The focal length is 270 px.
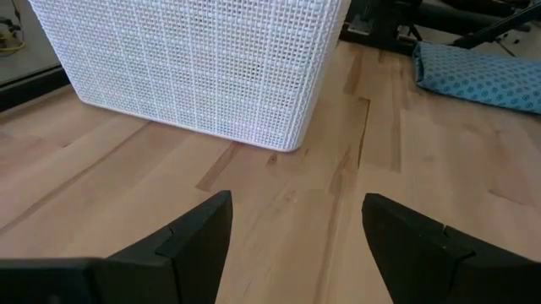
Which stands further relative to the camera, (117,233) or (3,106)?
(3,106)

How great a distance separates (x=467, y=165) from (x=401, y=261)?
10.00 inches

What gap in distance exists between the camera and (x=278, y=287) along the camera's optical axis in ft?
0.537

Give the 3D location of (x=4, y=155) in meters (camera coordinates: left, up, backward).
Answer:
(0.220, -0.001, -0.223)

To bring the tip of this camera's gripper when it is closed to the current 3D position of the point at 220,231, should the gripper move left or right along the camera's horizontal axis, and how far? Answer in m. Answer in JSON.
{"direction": "left", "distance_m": 0.027}

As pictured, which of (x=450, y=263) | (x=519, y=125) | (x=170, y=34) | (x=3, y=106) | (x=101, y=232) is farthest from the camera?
(x=519, y=125)

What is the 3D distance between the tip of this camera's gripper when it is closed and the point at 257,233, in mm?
91

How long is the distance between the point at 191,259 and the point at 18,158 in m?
0.247

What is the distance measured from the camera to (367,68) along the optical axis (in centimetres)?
44.6

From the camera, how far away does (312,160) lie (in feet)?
0.838

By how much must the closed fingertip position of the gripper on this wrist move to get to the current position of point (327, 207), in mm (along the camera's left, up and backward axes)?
(-33, -22, -106)

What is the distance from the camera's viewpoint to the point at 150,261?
56mm

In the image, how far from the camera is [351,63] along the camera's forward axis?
0.454 meters

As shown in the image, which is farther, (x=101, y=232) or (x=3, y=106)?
(x=3, y=106)

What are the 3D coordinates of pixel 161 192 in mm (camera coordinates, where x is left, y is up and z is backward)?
(86, -29, -209)

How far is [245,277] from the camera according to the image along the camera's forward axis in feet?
0.545

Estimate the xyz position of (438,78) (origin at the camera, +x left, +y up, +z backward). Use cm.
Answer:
(-24.3, 11.3, -39.9)

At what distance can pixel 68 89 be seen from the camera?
0.312 m

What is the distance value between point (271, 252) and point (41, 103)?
0.951 ft

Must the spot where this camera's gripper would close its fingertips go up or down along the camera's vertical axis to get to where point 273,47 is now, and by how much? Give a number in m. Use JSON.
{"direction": "up", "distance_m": 0.097}

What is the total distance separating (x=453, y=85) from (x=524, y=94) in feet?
0.303

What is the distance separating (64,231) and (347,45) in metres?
0.521

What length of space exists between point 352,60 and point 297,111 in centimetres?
28.8

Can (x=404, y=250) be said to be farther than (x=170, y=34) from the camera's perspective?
No

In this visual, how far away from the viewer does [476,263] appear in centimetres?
5.6

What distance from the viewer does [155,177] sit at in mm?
221

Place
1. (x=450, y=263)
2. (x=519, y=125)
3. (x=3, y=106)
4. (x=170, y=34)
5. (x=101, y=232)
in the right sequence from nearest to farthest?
(x=450, y=263) < (x=101, y=232) < (x=170, y=34) < (x=3, y=106) < (x=519, y=125)
